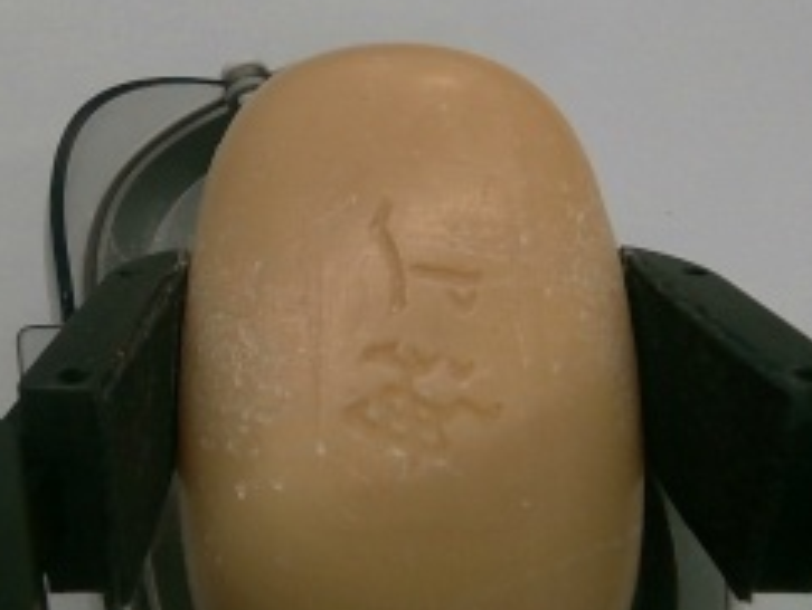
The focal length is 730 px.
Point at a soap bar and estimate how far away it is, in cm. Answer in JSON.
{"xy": [411, 427], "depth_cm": 7.3}
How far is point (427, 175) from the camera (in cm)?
8.4
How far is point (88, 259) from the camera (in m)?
0.127
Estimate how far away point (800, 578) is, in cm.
7.0
